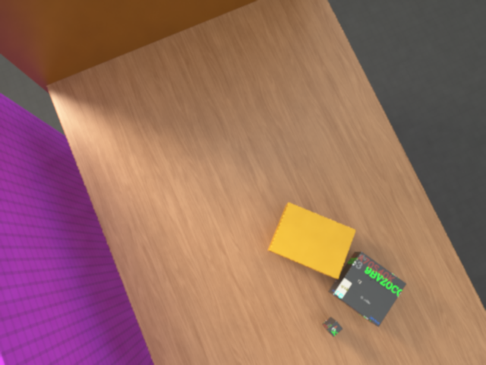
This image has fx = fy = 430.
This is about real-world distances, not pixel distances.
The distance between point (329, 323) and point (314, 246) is 14 cm.
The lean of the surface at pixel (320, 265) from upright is 90°.
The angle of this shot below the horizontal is 81°.
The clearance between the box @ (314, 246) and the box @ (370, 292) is 1 cm.
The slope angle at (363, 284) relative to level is 0°.
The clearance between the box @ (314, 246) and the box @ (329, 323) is 7 cm.
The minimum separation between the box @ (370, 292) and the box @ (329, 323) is 4 cm.
